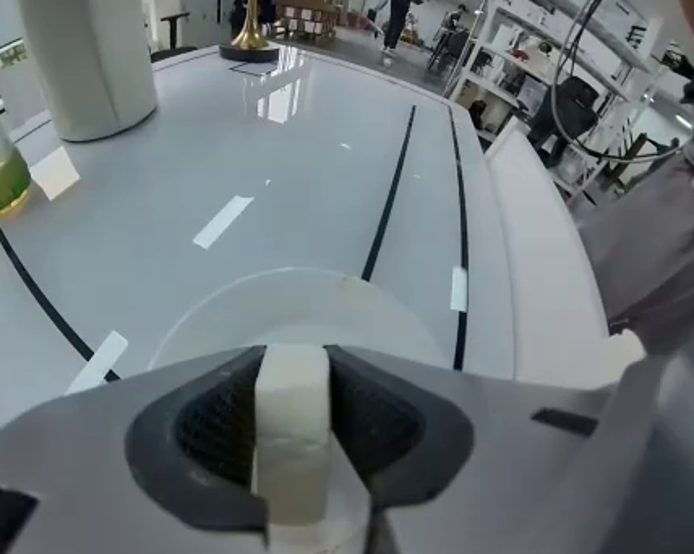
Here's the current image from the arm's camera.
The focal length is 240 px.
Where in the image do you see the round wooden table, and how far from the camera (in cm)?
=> No round wooden table in view
